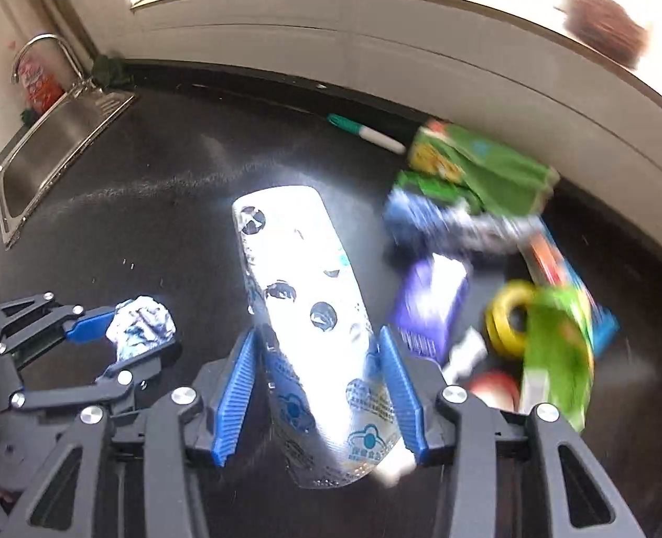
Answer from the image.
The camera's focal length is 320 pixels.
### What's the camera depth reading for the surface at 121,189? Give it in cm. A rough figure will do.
About 36 cm

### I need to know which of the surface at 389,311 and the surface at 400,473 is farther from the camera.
The surface at 389,311

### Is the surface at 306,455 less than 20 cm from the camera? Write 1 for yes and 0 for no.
1

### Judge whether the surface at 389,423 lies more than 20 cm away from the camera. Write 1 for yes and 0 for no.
0

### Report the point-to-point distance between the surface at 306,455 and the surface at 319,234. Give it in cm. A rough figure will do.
About 9 cm

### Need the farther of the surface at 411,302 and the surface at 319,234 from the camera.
The surface at 411,302

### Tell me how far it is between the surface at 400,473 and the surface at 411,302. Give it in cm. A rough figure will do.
About 13 cm

